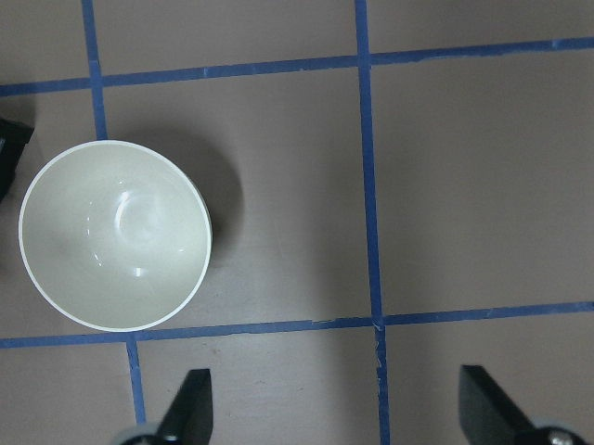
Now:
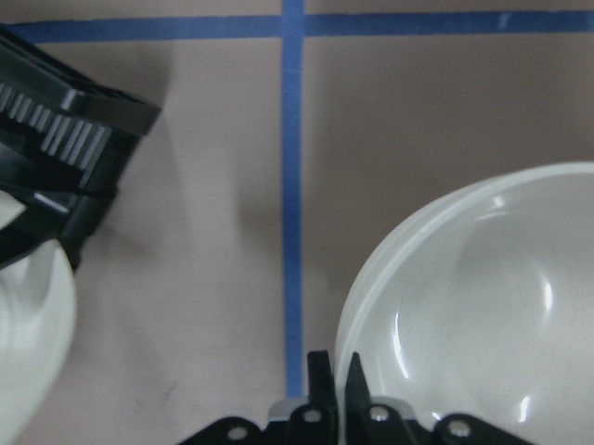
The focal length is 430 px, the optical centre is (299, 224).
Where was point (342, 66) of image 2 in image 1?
[124, 100]
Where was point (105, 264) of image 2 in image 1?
[10, 215]
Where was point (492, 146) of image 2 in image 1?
[212, 138]
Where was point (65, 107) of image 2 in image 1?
out of view
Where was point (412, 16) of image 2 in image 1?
[157, 72]
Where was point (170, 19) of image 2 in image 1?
[34, 83]
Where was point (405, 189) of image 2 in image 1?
hidden
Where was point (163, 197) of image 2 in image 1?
hidden
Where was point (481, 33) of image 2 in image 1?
[195, 78]
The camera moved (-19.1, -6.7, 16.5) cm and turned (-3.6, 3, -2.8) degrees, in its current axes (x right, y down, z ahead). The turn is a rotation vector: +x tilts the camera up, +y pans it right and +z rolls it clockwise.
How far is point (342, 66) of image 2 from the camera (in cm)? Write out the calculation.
Match in image 1: (124, 100)
Lens distortion: small
With the camera's turn undone = (124, 100) rotated by (3.6, -3, 2.8) degrees = (100, 57)
Parallax in x = 100 - 342 = -242 px
Pixels from centre = 100 - 299 = -199 px
Depth = (focal length * move right - pixels from centre * move ahead) / parallax = (430 * (-19.1) - (-199) * 16.5) / (-242) = (-8213 - (-3283.5)) / (-242) = -4929.5 / (-242) = 20.4 cm
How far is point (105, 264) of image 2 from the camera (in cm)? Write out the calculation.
Match in image 1: (10, 215)
Lens distortion: small
With the camera's turn undone = (10, 215) rotated by (3.6, -3, 2.8) degrees = (-24, 172)
Parallax in x = -24 - 105 = -129 px
Pixels from centre = -24 - 299 = -323 px
Depth = (focal length * move right - pixels from centre * move ahead) / parallax = (430 * (-19.1) - (-323) * 16.5) / (-129) = (-8213 - (-5329.5)) / (-129) = -2883.5 / (-129) = 22.4 cm
